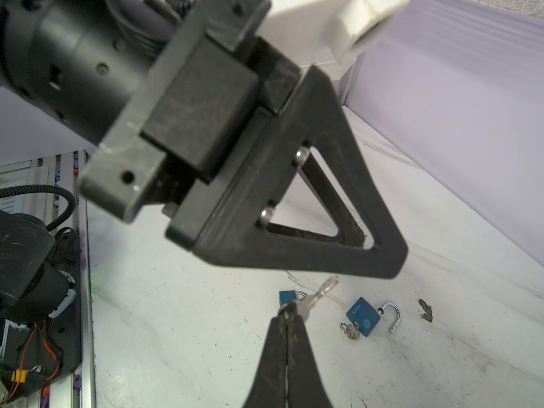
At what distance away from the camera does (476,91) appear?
1.449 feet

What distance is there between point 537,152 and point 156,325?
68.7 centimetres

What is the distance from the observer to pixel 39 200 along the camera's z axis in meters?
0.433

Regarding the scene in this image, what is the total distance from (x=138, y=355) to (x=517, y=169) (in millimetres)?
702

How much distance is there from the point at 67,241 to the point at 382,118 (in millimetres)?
763

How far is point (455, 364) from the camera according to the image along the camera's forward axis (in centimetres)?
31.1

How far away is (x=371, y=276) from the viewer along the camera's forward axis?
92 mm

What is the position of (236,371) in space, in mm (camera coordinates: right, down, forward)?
(-43, 196, 296)

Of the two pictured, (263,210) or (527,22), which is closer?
(263,210)

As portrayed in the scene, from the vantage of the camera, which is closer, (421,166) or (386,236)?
(386,236)

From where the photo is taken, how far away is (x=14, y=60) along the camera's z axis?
0.075m

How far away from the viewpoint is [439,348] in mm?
322

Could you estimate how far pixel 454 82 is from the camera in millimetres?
471

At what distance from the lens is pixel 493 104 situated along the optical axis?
1.392ft

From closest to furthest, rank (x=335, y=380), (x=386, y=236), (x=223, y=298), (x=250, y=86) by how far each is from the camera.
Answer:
(x=250, y=86), (x=386, y=236), (x=335, y=380), (x=223, y=298)

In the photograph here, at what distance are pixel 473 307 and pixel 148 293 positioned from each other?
50.7 centimetres

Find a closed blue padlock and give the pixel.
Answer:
[287,296]

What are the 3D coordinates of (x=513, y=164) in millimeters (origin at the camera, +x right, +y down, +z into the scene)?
(477, -74, 424)

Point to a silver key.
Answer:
(319, 293)
